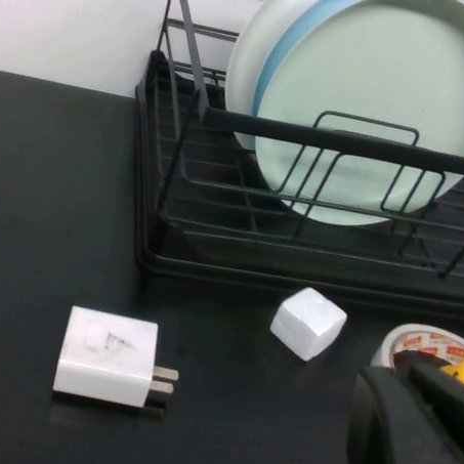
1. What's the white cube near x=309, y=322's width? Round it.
4 cm
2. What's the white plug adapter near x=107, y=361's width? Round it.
7 cm
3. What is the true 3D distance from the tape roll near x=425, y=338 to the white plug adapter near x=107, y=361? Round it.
24 cm
